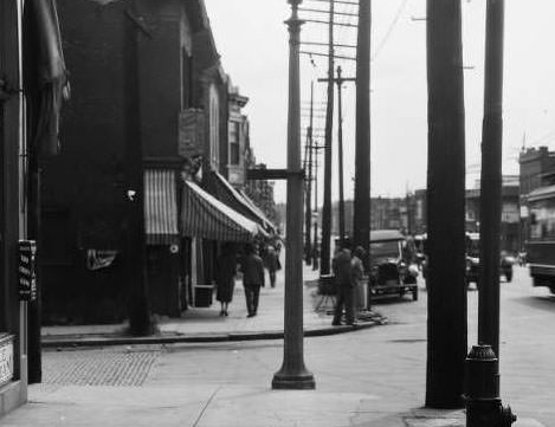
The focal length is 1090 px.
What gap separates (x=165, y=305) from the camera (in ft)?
86.1

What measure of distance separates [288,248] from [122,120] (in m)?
12.3

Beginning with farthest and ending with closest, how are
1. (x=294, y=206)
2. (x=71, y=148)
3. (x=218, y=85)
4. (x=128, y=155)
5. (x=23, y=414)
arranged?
(x=218, y=85) > (x=71, y=148) > (x=128, y=155) > (x=294, y=206) > (x=23, y=414)

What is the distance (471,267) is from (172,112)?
19802 mm

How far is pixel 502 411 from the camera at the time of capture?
306 inches

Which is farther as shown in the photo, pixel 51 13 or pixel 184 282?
pixel 184 282

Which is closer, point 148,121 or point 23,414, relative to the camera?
point 23,414

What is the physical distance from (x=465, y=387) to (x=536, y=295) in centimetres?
2893

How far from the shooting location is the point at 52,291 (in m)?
24.5

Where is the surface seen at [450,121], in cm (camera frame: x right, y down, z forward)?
(174, -93, 1115)

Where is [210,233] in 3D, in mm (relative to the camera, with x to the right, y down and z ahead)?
(-1581, 476, 25651)

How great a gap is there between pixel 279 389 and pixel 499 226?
3.65 metres

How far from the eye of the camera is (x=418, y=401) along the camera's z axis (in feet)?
40.6

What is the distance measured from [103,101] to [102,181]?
72.9 inches

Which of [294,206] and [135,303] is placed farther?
[135,303]

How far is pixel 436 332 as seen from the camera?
1102 centimetres

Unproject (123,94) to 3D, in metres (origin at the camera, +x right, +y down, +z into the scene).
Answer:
(-3.43, -2.65, 24.60)

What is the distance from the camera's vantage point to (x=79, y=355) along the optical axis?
18.6 metres

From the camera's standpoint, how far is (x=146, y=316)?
21220 mm

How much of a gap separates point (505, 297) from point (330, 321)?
1050cm

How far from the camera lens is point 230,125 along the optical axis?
50.1 metres

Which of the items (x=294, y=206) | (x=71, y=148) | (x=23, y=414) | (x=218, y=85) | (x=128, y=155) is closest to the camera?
(x=23, y=414)

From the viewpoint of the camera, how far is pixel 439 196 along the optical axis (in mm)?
11157
